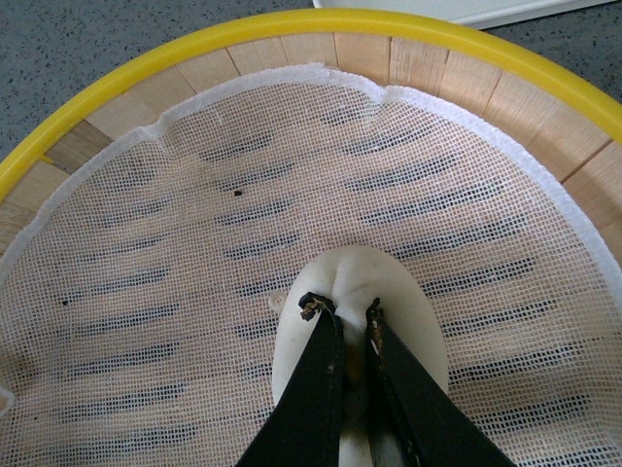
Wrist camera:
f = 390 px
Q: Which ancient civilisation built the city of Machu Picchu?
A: Machu Picchu was built by the Inca.
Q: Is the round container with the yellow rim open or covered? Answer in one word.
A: Open
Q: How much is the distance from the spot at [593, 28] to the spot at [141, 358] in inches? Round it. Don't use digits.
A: nine inches
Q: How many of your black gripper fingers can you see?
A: Two fingers
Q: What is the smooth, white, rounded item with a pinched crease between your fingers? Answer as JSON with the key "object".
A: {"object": "bun"}
